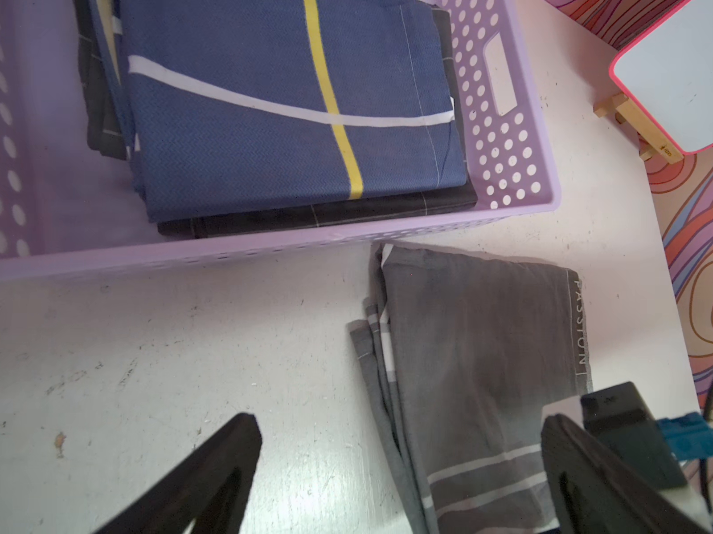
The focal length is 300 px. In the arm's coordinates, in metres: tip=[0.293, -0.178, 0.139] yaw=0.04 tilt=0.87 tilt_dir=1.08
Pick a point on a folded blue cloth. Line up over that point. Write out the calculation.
Folded blue cloth: at (294, 115)
Spot straight below the gripper: (302, 385)
Offset right in the image ≈ -0.028 m
Offset up in the image ≈ 0.152 m
Image right, in the arm's axes = (cos(yaw), sin(yaw)) = (cos(0.04), sin(0.04)) = (0.999, 0.040)
Image up, in the arm's axes = (-sin(yaw), cos(yaw)) = (-0.040, 0.999)
Move = offset right · image right + offset up · image up = -0.028 · (0.999, 0.040) + 0.152 · (-0.040, 0.999) = (-0.034, 0.151) m
New position = tip + move = (0.293, -0.178) + (-0.034, 0.151) = (0.259, -0.027) m
Distance to move = √((-0.034)² + 0.151²) = 0.155 m
Lined up already (within 0.02 m)? 0.155 ≥ 0.02, so no
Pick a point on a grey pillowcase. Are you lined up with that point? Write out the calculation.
Grey pillowcase: at (479, 351)
Spot straight below the gripper: (302, 385)
Offset right in the image ≈ 0.159 m
Offset up in the image ≈ 0.018 m
Image right, in the arm's axes = (cos(yaw), sin(yaw)) = (cos(0.04), sin(0.04)) = (0.999, 0.040)
Image up, in the arm's axes = (-sin(yaw), cos(yaw)) = (-0.040, 0.999)
Move = offset right · image right + offset up · image up = 0.159 · (0.999, 0.040) + 0.018 · (-0.040, 0.999) = (0.158, 0.024) m
New position = tip + move = (0.293, -0.178) + (0.158, 0.024) = (0.451, -0.154) m
Distance to move = √(0.158² + 0.024²) = 0.160 m
Lined up (within 0.02 m)? 0.160 ≥ 0.02, so no
